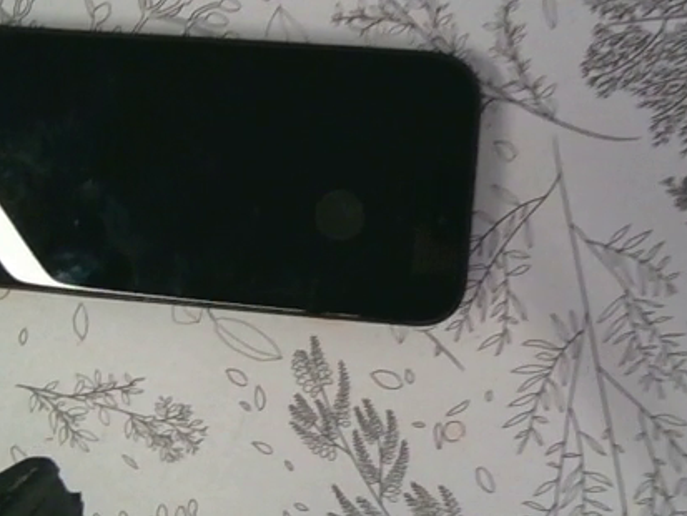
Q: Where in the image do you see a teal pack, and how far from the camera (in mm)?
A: Not in frame.
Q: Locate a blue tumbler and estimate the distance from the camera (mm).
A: Not in the image.
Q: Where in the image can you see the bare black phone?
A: <205, 178>
